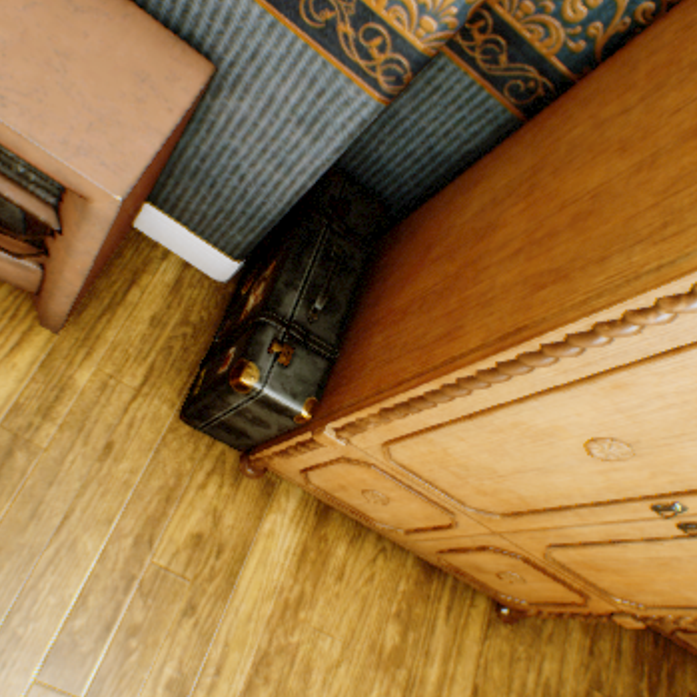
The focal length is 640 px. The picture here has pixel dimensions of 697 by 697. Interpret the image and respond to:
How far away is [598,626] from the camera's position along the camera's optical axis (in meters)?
2.99

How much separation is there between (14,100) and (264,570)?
64.5 inches

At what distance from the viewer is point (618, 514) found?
5.49 feet

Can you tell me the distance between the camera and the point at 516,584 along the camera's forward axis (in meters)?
2.40

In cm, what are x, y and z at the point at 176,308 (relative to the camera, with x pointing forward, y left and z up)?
(234, 65, 15)

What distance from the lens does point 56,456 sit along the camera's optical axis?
1961 millimetres

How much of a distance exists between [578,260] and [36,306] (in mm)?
1669

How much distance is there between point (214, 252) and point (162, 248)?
0.72 feet

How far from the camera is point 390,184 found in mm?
2267

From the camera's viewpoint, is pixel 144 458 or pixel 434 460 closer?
pixel 434 460

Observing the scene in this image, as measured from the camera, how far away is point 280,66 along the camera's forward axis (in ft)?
5.29

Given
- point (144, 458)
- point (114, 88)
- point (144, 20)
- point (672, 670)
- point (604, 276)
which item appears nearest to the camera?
point (604, 276)

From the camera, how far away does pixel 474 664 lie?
2.57 metres

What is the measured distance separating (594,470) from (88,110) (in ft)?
4.64

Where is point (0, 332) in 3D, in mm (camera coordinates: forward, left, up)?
(1984, 1123, 50)

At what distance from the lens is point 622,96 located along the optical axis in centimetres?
146

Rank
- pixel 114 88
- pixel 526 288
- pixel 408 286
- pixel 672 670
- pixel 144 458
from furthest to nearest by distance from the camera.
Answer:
pixel 672 670 > pixel 144 458 > pixel 408 286 > pixel 114 88 > pixel 526 288

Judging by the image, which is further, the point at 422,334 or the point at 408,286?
the point at 408,286

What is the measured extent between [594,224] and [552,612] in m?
1.79

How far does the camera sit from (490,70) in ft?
5.98

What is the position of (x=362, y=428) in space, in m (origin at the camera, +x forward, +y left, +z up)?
(1.72, -0.03, -0.22)

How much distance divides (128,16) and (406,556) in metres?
2.07

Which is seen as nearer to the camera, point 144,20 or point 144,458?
point 144,20
